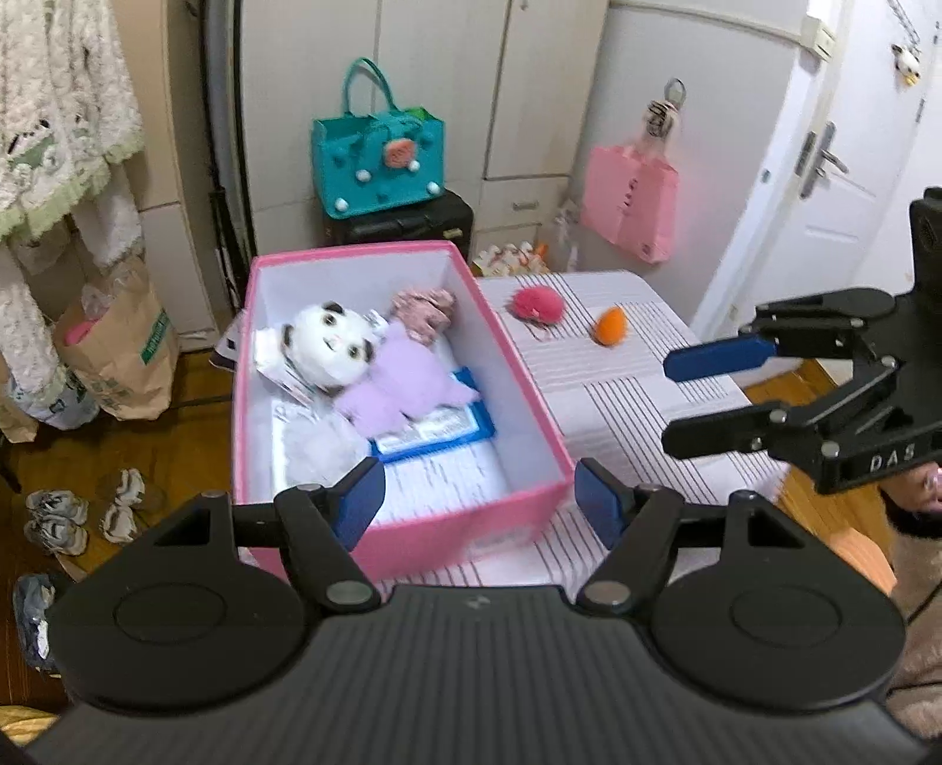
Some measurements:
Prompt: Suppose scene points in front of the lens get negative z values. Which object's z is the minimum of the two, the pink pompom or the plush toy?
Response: the pink pompom

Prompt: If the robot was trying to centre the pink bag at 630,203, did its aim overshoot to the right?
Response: no

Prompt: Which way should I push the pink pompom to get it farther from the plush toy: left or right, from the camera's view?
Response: right

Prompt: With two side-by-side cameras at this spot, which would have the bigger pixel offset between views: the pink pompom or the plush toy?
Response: the plush toy

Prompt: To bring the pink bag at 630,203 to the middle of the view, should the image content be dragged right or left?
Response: left

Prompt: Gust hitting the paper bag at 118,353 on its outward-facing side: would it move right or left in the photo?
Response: right

